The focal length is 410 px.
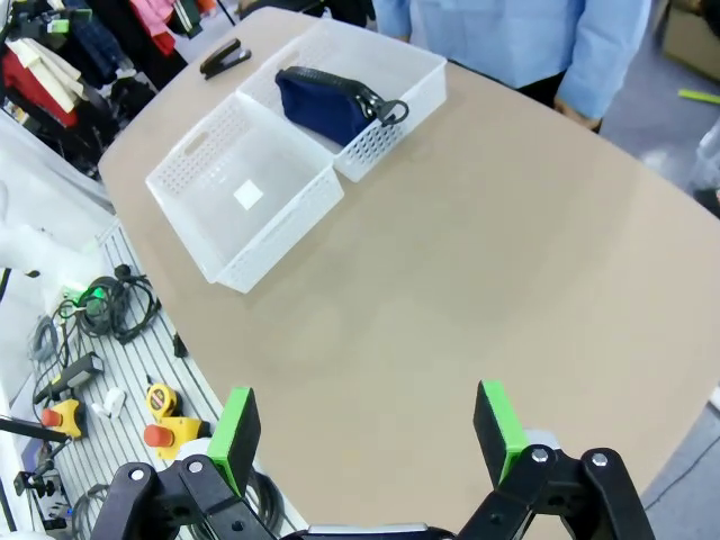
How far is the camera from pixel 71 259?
80.5 cm

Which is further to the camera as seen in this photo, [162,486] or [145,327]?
[145,327]

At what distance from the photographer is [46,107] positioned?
1375 millimetres

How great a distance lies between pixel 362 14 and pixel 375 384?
2.250m

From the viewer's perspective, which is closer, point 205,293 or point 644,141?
point 205,293

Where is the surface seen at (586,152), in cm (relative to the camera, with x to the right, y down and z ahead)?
(29.1, -16.1, 45.4)

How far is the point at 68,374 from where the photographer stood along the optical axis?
2.431 feet

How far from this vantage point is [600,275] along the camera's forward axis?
0.397m

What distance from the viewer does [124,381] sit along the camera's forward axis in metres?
0.735

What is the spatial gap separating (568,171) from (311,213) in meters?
0.334

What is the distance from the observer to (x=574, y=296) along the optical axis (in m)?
0.400

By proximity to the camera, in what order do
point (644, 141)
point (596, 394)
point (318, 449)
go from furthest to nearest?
point (644, 141) → point (318, 449) → point (596, 394)

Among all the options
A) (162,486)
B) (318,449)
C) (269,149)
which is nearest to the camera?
(162,486)

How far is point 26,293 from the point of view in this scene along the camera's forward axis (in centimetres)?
154.3

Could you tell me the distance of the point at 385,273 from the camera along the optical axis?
1.590 ft

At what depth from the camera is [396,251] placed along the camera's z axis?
0.492m

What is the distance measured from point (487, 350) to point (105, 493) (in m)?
0.788

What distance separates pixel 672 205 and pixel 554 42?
303 mm

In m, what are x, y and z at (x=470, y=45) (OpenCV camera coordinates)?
(0.185, -0.389, 0.592)

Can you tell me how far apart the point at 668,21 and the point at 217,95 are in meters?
2.016

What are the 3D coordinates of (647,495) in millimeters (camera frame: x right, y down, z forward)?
(874, 663, 894)

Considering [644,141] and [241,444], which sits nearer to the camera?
[241,444]

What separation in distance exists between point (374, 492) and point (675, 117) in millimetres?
1916
